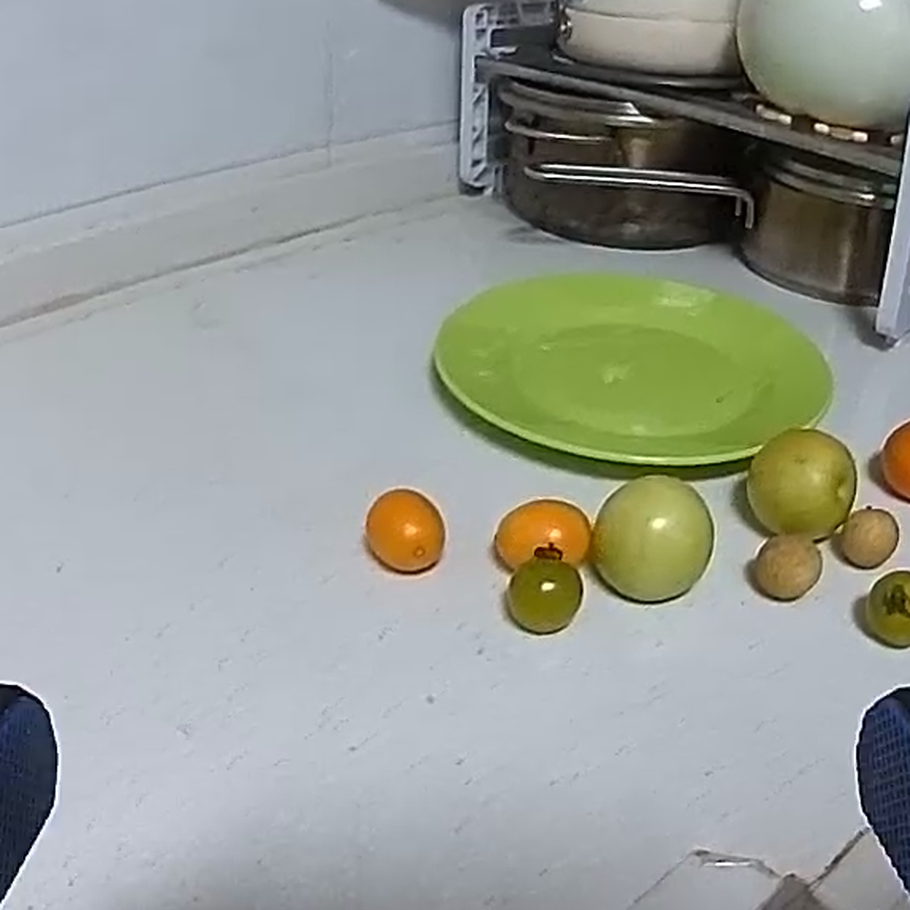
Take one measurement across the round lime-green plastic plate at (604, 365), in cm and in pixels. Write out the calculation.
True size ≈ 21.8 cm
Edges: (436, 338), (827, 401)
Size in pixels = sqrt((827 - 436)^2 + (401 - 338)^2) = 396 px
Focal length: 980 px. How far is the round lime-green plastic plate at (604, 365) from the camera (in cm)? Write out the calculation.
Depth = focal length * true size / size in pixels = 980 * 21.8 / 396 = 53.9 cm
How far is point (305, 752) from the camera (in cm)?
31.6
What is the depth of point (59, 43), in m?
0.570
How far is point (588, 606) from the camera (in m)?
0.384
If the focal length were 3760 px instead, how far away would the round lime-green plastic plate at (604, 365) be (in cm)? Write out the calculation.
Depth = focal length * true size / size in pixels = 3760 * 21.8 / 396 = 207.0 cm
